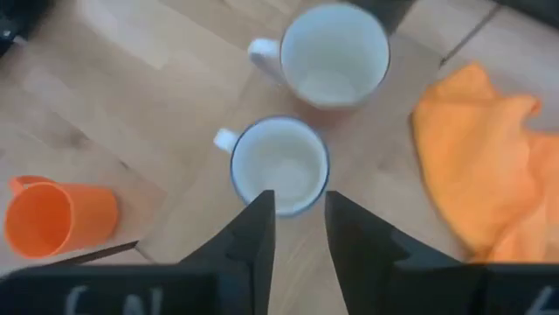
Point 144,100 is at a depth of 0.433 m.
Point 369,195 is at a depth of 0.380 m.
Point 226,198 is at a depth of 0.355 m.
Point 125,81 is at a depth of 0.441 m.
Point 420,245 is at a depth of 0.065 m.
Point 93,50 is at a depth of 0.457 m.
The real-world distance between point 144,100 and point 420,245 is approximately 0.451 m.
The estimated distance from point 125,81 to point 369,195 is 0.403 m.
